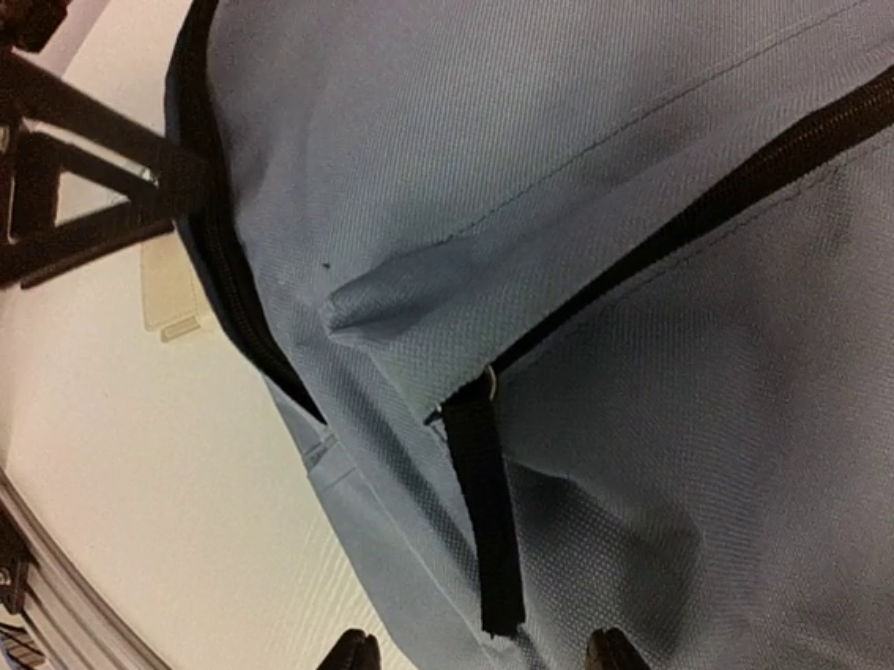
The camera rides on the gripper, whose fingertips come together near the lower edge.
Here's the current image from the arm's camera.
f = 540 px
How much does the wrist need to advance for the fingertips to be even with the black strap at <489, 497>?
3.8 cm
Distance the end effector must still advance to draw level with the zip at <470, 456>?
4.2 cm
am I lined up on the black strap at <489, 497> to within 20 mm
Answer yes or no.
yes
